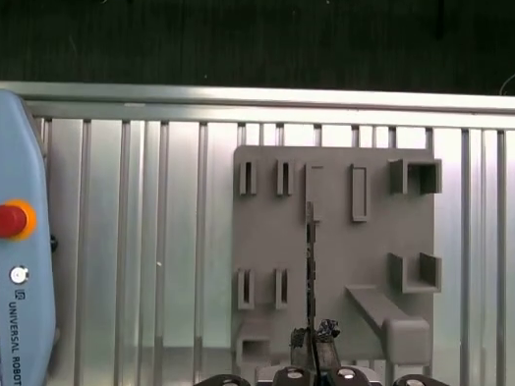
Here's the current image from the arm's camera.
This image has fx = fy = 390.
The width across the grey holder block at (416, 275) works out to 4.5 cm.
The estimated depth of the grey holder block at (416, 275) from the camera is 39.5 cm.
